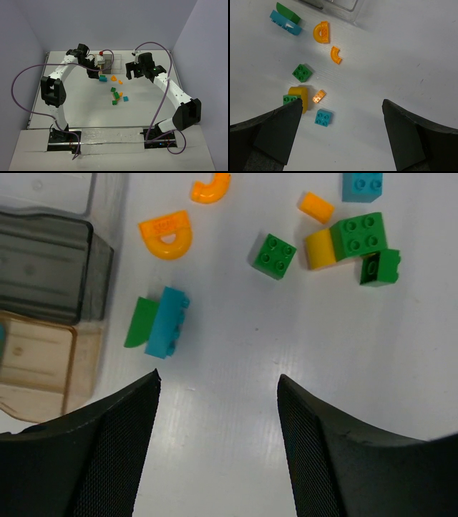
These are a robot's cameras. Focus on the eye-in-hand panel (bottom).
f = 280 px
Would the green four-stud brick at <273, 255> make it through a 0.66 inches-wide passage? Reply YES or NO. NO
